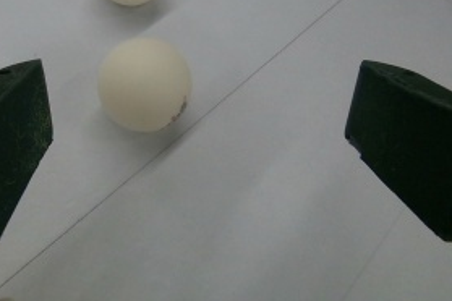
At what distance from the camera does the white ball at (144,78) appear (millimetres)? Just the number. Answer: 136
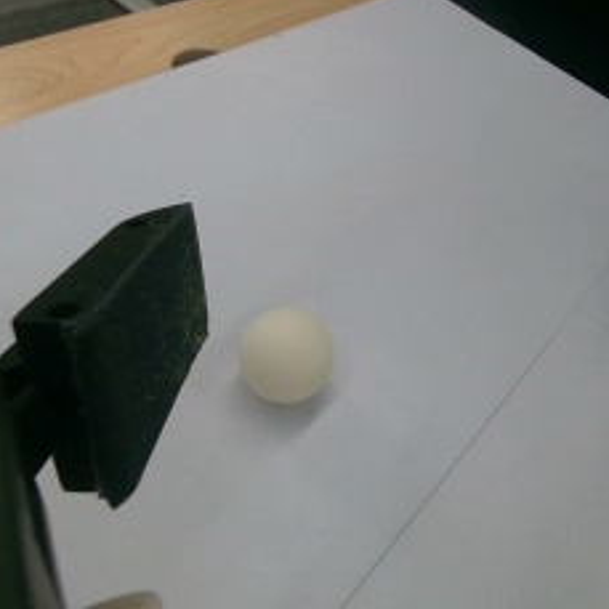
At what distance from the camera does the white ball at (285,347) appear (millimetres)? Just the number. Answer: 234
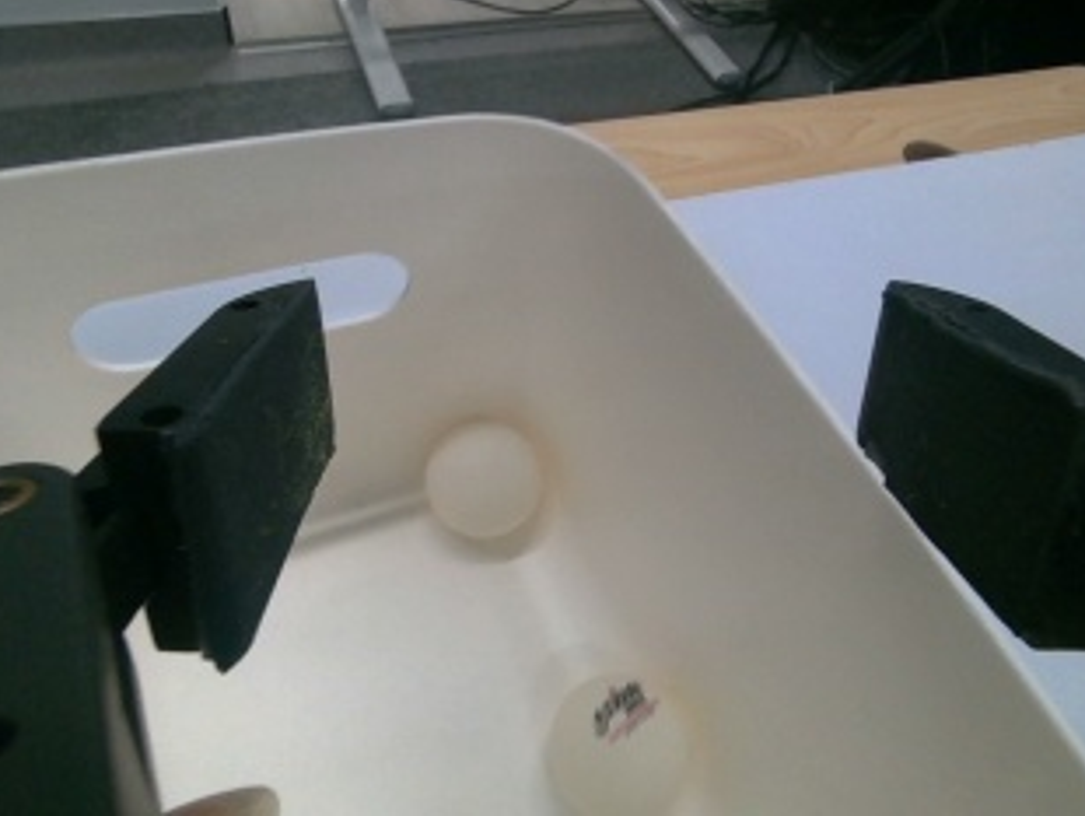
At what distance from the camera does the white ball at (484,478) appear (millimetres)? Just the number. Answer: 274
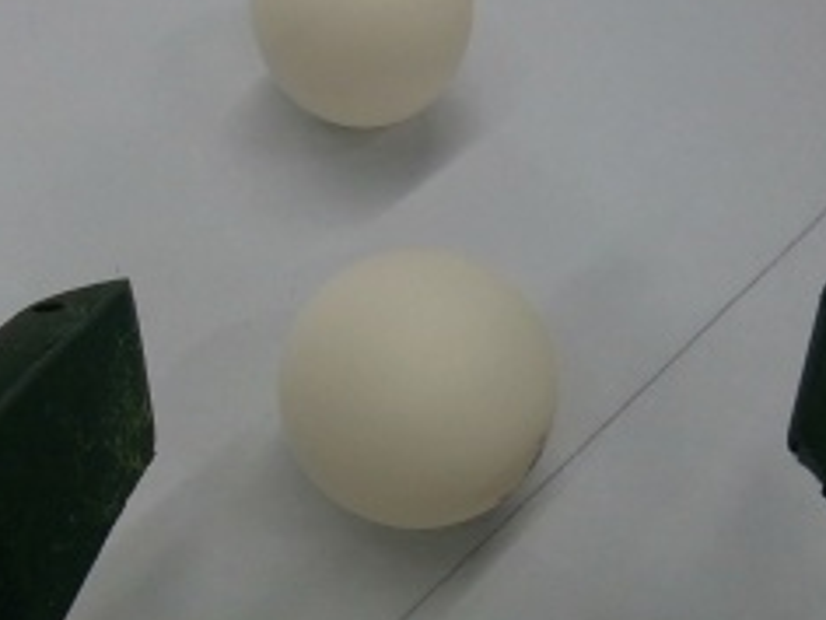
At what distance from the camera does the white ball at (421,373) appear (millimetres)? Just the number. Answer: 97
